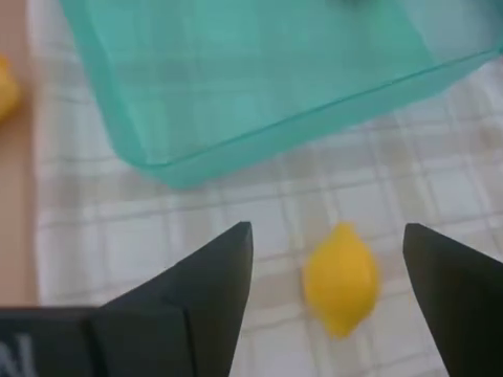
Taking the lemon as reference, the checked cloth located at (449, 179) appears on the right side in the photo.
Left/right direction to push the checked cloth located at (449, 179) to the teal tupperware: left.
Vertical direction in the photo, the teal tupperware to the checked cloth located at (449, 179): down.
